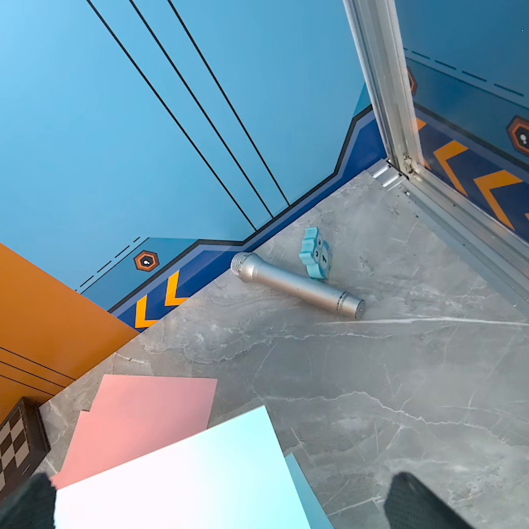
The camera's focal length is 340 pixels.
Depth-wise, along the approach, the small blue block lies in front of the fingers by sixteen inches.
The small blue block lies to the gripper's right.
